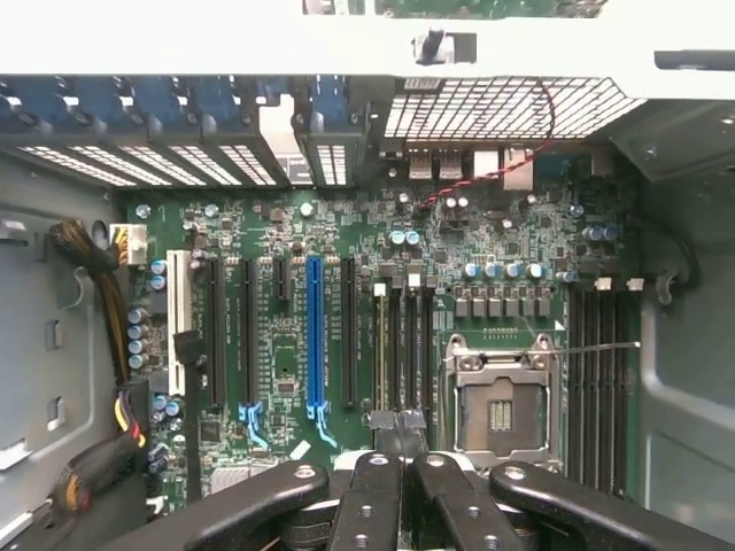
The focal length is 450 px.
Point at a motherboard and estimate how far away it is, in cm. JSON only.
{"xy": [333, 303], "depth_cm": 28.3}
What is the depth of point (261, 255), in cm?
28.1
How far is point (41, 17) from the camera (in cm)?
12.6
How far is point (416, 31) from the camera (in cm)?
13.1
